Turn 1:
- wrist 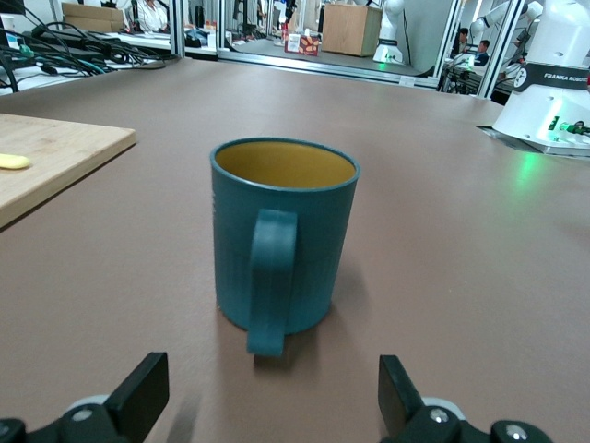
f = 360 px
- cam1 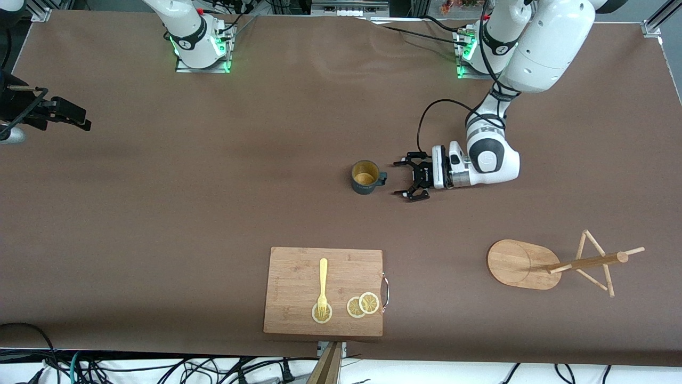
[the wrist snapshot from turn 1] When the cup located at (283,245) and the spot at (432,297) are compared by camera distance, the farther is the spot at (432,297).
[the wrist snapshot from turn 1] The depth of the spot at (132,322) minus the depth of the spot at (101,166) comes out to -19.1 cm.
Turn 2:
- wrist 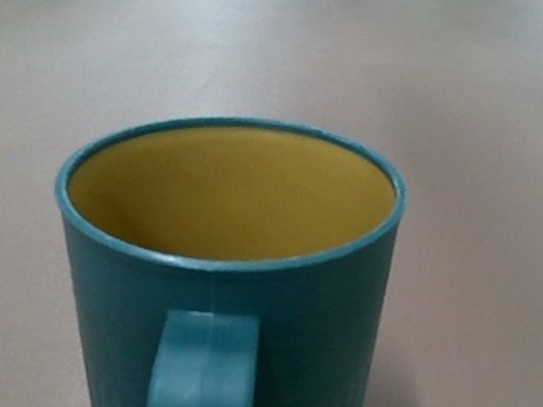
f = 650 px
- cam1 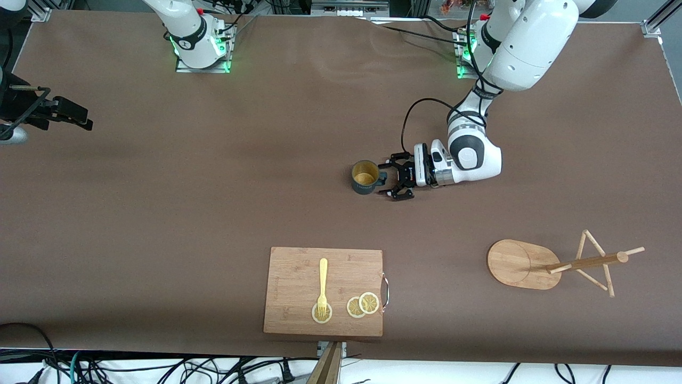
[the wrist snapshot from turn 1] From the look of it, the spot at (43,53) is 85.4 cm from the camera.
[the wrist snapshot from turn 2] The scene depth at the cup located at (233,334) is 11.9 cm.
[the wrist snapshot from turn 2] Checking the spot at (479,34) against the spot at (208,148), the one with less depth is the spot at (208,148).
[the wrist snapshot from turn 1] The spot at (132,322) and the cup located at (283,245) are 11.5 cm apart.
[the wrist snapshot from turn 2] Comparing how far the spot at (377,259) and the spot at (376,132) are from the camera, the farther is the spot at (376,132).
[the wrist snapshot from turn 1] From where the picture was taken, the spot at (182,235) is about 29.2 cm away.
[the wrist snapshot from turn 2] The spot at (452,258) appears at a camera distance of 31.4 cm.
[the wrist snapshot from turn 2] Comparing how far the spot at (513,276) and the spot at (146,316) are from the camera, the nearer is the spot at (146,316).
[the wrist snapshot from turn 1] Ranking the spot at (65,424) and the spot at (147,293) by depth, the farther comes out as the spot at (147,293).
